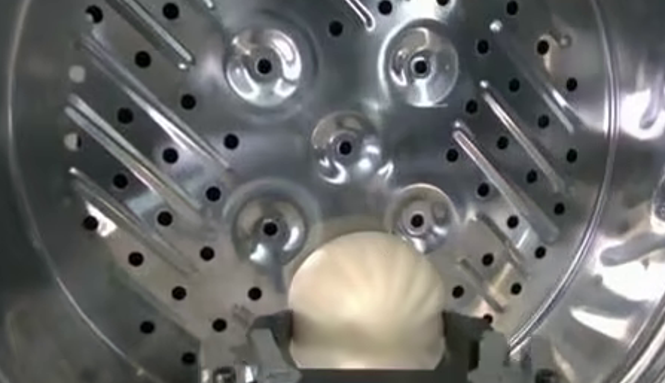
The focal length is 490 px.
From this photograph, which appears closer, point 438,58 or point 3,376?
point 3,376

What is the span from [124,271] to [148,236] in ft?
0.125

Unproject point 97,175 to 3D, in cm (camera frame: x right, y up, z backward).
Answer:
(-10.0, 0.7, -21.0)

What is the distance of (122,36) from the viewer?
0.203m

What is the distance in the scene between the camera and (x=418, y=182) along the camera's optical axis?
23.6 cm

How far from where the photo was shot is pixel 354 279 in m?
0.226

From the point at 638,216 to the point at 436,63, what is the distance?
12.1 centimetres

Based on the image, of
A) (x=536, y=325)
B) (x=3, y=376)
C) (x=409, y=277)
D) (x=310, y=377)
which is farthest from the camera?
(x=536, y=325)

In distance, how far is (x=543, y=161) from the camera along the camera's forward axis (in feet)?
0.806

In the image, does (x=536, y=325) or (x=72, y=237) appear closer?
(x=72, y=237)

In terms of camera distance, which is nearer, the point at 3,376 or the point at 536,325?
the point at 3,376

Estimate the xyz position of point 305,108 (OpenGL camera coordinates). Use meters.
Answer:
(-0.012, 0.037, -0.221)

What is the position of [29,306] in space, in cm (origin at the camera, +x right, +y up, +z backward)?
(-13.1, -4.9, -21.1)

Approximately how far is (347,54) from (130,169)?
0.352 feet

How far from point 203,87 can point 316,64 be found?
50 millimetres

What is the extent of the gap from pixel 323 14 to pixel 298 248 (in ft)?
0.348

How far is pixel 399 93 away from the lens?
0.228 m

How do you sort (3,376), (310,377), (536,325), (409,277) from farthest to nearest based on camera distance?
(536,325), (409,277), (3,376), (310,377)

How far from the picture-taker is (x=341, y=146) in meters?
0.227

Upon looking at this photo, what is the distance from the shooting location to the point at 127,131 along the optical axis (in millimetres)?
209

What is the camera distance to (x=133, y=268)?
23.0 cm

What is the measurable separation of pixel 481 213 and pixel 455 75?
7.0cm

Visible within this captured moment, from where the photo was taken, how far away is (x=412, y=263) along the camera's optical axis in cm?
23.1
